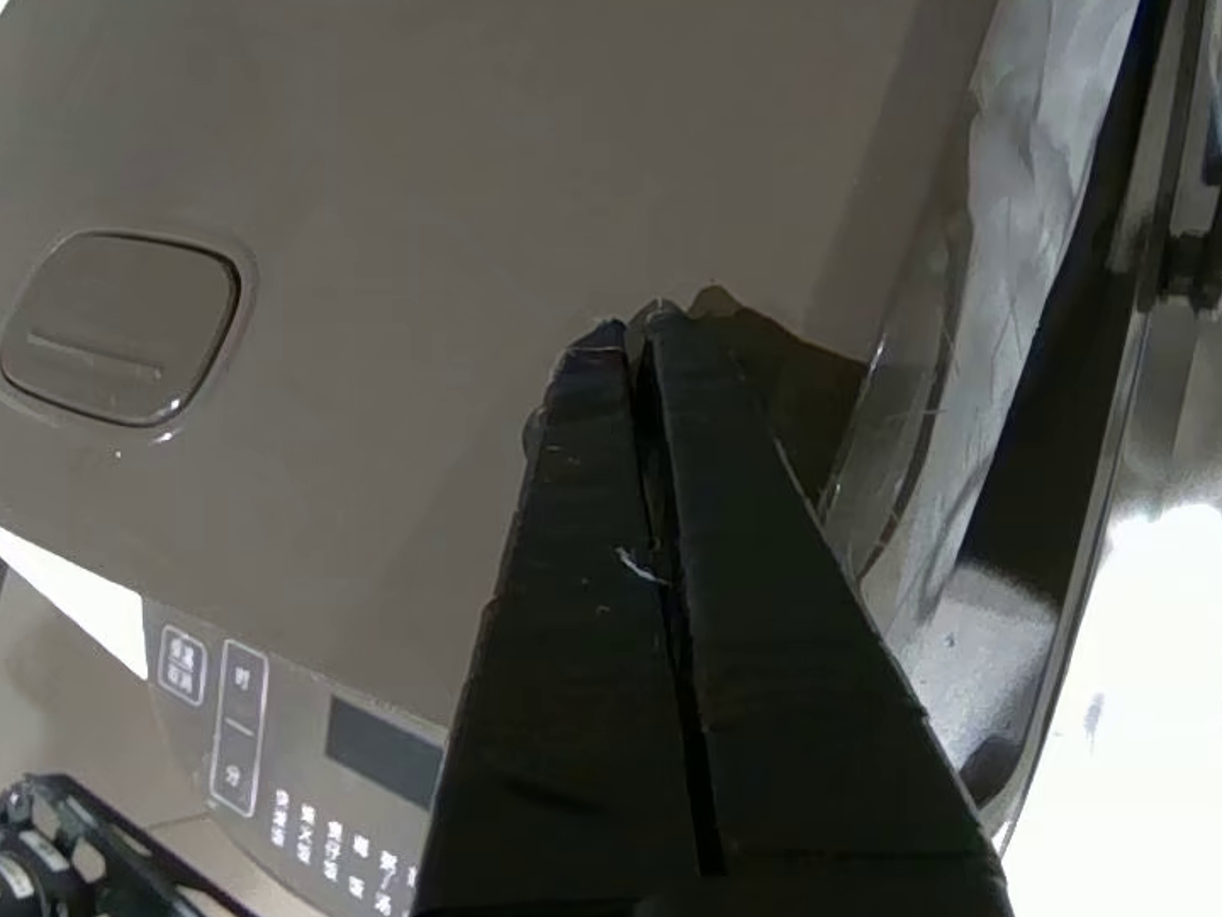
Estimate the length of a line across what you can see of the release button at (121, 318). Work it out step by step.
Physical span: about 3.9 cm
Edges: (88, 418), (149, 236)
Span in the image = sqrt((149 - 88)^2 + (418 - 236)^2) = 192 px
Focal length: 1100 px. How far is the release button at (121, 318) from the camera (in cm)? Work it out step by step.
Depth = focal length * physical span / span in the image = 1100 * 3.9 / 192 = 22.3 cm
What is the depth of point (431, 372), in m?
0.179
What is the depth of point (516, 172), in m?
0.183
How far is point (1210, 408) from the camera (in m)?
0.325
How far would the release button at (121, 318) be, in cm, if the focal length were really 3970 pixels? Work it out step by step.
Depth = focal length * physical span / span in the image = 3970 * 3.9 / 192 = 80.6 cm
